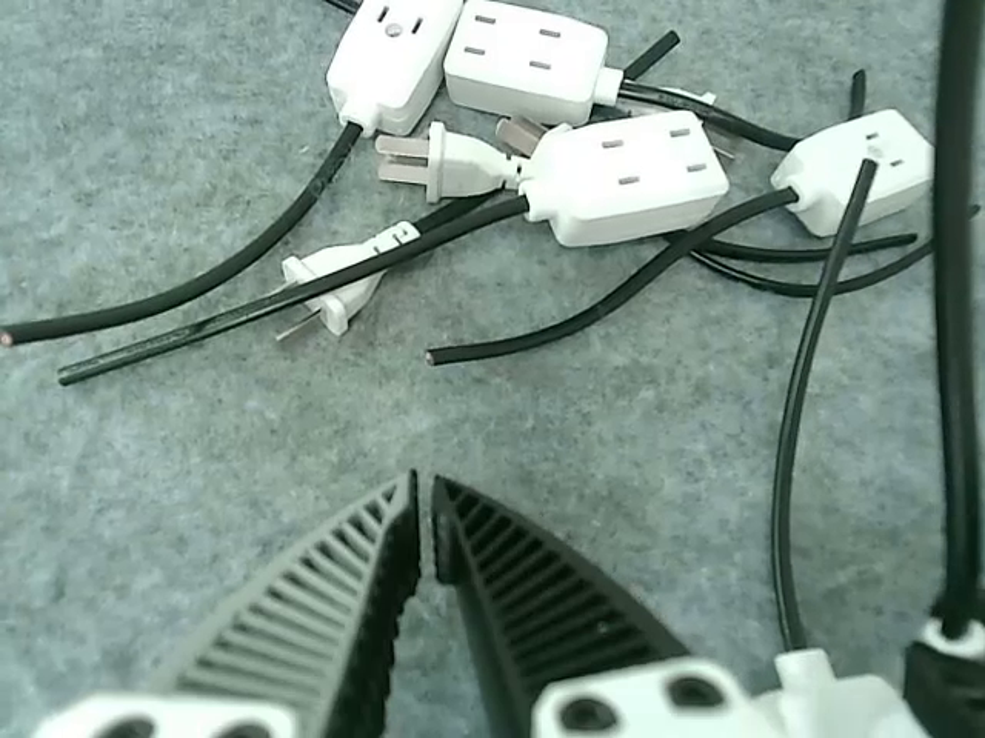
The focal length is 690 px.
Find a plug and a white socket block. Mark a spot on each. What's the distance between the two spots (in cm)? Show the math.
Plug: pixel (385, 73), depth ≈ 21.9 cm
White socket block: pixel (525, 62), depth ≈ 22.3 cm
Difference across the image ≈ 4.4 cm
Depth difference = 22.3 - 21.9 = 0.4 cm
Total distance = √(difference across the image² + depth difference²) = √(4.4² + 0.4²) = 4.4 cm
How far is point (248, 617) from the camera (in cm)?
8.4
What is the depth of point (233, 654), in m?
0.08
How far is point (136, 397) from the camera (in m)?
0.18
